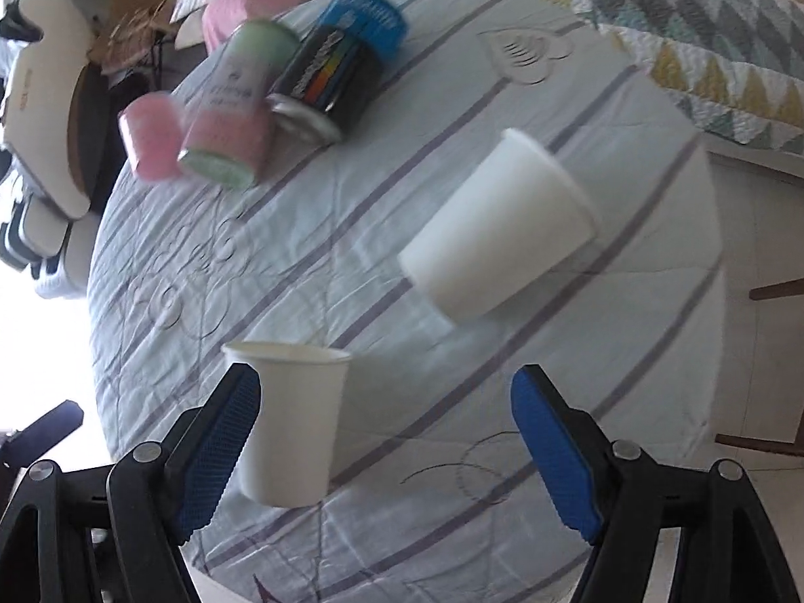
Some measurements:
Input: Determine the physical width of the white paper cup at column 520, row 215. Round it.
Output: 6 centimetres.
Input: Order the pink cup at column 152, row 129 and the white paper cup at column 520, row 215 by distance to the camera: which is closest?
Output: The white paper cup.
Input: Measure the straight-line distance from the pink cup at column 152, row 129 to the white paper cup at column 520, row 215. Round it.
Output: 32 centimetres.
